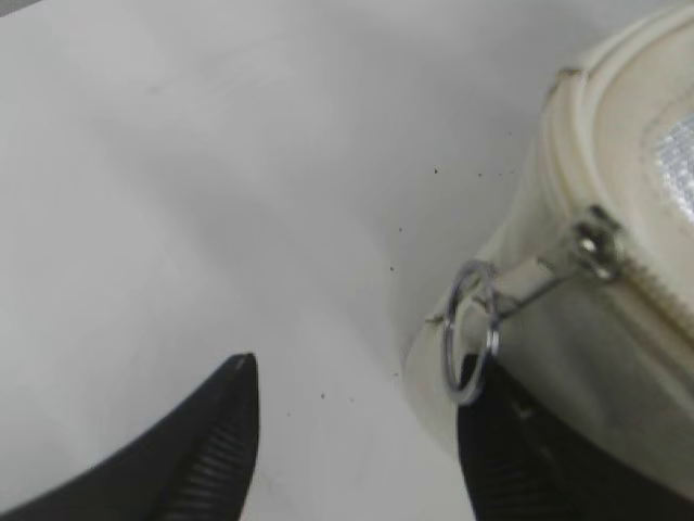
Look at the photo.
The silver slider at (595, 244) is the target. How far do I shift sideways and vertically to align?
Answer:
Before approaching the silver slider at (595, 244), the arm must first move 35 millimeters to the right and 44 millimeters up.
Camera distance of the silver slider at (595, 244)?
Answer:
In camera coordinates, the silver slider at (595, 244) has a depth of 81 millimeters.
